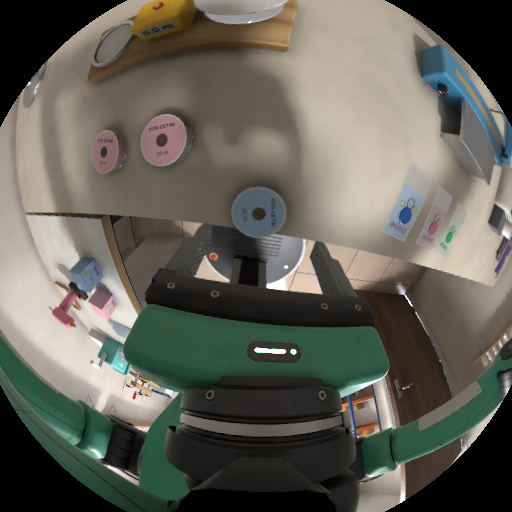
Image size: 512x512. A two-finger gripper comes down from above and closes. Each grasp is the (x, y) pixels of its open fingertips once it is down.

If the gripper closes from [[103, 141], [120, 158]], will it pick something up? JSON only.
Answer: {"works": false, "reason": "too_narrow"}

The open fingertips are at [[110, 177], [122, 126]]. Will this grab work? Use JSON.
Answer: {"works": true}

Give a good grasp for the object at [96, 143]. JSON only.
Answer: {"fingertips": [[111, 177], [112, 123]]}

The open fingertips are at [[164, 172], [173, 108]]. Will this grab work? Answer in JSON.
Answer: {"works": true}

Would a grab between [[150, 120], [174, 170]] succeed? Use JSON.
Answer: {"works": true}

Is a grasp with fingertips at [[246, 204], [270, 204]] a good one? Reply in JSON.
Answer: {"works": false, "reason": "too_narrow"}

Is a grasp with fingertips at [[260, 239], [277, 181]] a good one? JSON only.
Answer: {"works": true}

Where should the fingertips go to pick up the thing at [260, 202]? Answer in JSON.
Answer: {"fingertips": [[225, 207], [291, 212]]}

